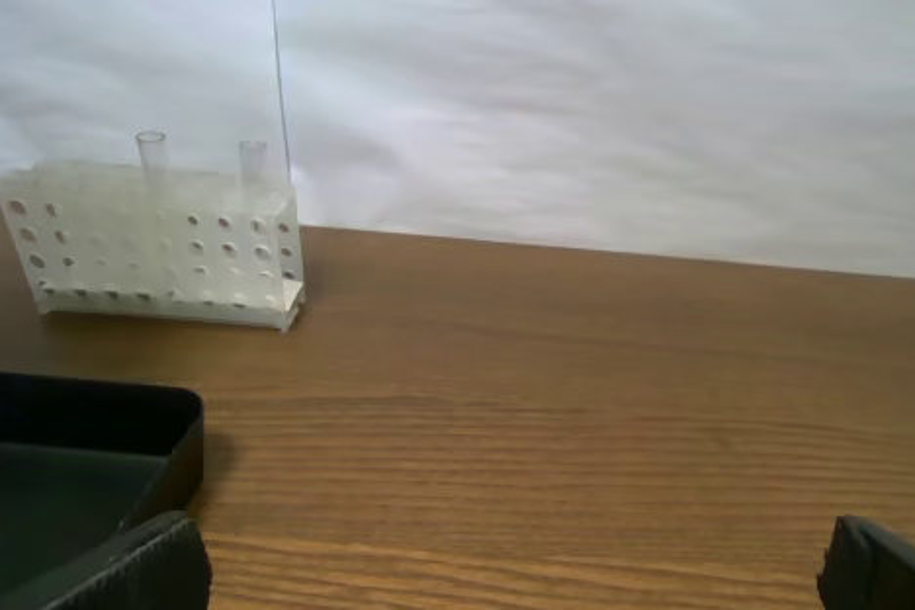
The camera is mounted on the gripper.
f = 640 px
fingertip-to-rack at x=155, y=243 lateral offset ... Left: 26.6 centimetres.
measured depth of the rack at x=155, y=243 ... 42.9 centimetres.
